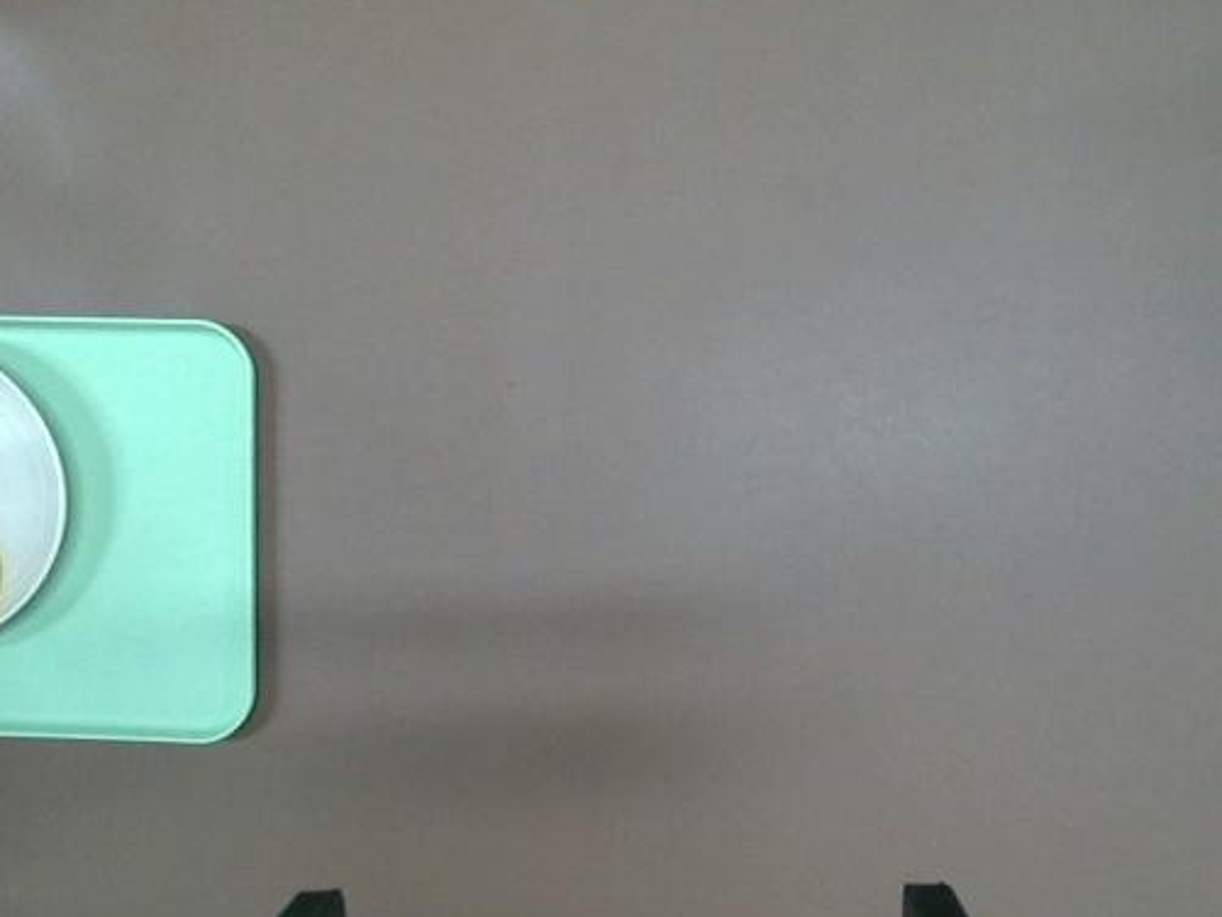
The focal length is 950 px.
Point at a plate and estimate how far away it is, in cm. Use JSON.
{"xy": [18, 479], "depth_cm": 59.5}
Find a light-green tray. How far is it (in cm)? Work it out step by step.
Position in the image: (132, 649)
Endpoints: (79, 320), (79, 737)
Size in the image = 737 - 320 = 417 px
Real size: about 26.6 cm
Depth = focal length * real size / size in the image = 950 * 26.6 / 417 = 60.6 cm
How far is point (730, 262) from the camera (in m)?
0.574
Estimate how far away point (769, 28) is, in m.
0.565
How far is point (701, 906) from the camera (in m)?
0.599
